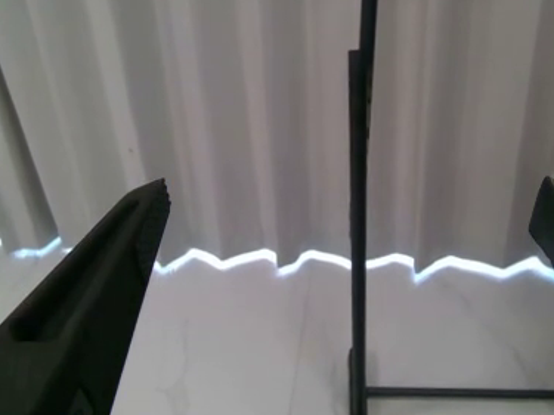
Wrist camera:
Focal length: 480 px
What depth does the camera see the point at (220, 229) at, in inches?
about 60.9 in

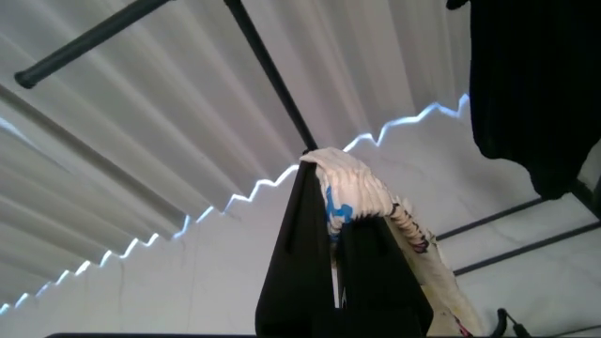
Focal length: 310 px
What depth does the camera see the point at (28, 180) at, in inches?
about 56.7 in

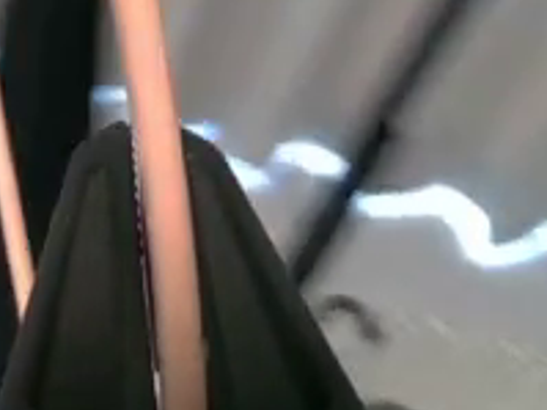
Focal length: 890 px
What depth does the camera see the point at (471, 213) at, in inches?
about 66.4 in

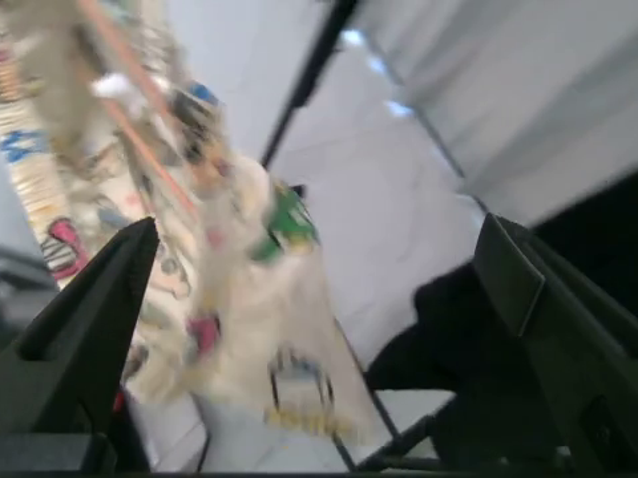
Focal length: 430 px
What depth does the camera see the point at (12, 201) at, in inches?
about 39.0 in

